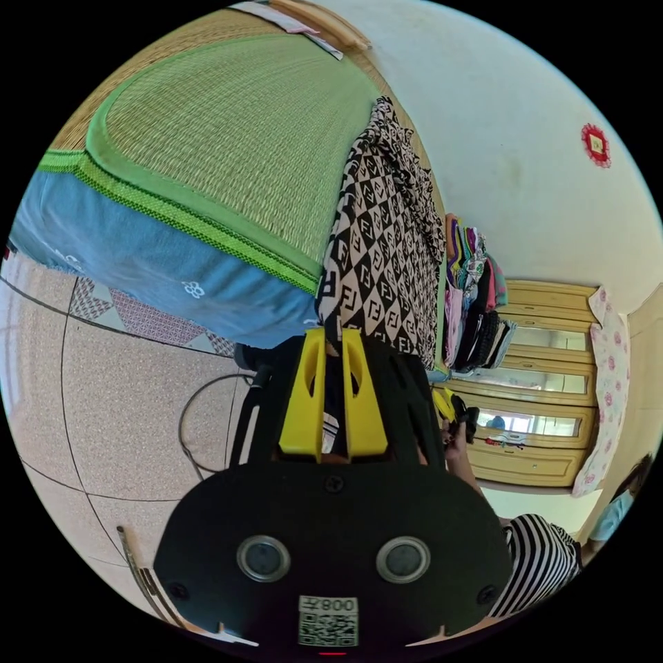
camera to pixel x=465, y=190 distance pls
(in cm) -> 111.6 centimetres
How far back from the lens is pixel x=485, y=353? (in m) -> 1.558 metres
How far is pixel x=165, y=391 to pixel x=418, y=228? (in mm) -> 1259 millimetres
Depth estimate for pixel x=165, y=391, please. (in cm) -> 63.4 centimetres
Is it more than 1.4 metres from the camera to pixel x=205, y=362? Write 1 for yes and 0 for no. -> 0
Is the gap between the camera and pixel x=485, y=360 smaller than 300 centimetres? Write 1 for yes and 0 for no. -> 1
